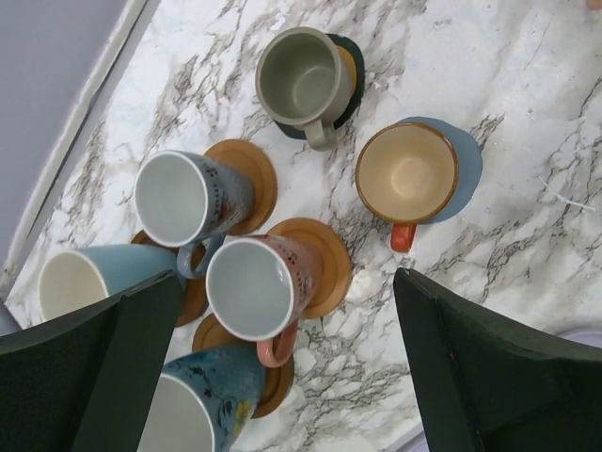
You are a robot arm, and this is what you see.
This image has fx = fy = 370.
[INFO] farther of point 556,167 and point 289,230: point 289,230
[INFO] sensor-to-point 451,135 distance (m): 0.27
[INFO] nearer item, point 164,157 vs point 69,225: point 164,157
